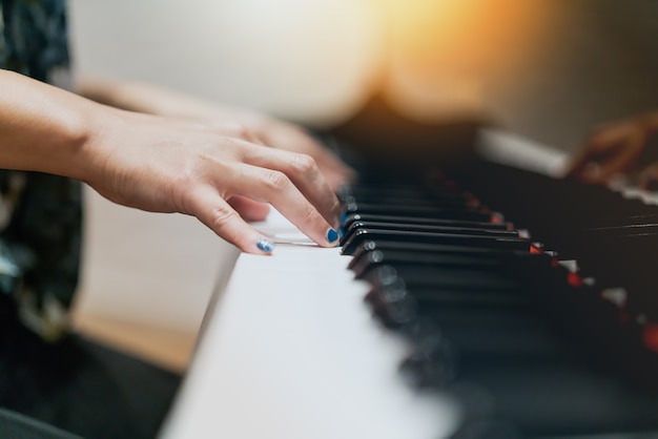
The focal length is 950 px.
Figure out the length of the black piano key located at 434,239.
Answer: 9.2 cm
